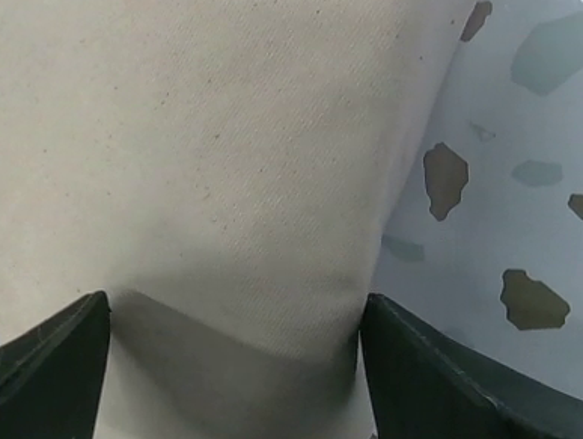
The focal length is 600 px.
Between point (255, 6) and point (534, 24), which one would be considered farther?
point (534, 24)

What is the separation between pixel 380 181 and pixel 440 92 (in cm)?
4.8

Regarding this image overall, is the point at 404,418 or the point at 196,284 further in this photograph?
the point at 196,284

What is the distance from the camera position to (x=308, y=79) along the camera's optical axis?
0.120 meters

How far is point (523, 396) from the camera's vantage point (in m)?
0.085

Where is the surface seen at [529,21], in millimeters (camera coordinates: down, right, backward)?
(-48, 58, -151)

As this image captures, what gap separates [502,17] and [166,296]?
0.353 feet

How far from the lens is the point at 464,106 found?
0.161 metres

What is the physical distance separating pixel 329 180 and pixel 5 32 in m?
0.092

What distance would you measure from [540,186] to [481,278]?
0.096ft

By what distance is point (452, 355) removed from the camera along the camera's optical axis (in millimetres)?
103

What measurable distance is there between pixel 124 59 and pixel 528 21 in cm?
9.8

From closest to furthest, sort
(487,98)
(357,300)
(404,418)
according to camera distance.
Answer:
1. (404,418)
2. (357,300)
3. (487,98)

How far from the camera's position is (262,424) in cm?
13.9

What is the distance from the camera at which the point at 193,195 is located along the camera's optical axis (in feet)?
0.430

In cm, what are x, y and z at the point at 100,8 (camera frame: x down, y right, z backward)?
(-4.8, -4.4, -13.3)

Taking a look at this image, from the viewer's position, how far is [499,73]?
15.6 centimetres

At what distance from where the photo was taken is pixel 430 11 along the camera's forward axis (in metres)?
0.118

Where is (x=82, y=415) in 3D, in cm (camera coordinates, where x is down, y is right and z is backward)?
(4.1, -4.4, -11.9)

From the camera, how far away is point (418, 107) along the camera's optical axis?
131 mm

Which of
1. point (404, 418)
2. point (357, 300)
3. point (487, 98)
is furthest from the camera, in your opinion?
point (487, 98)
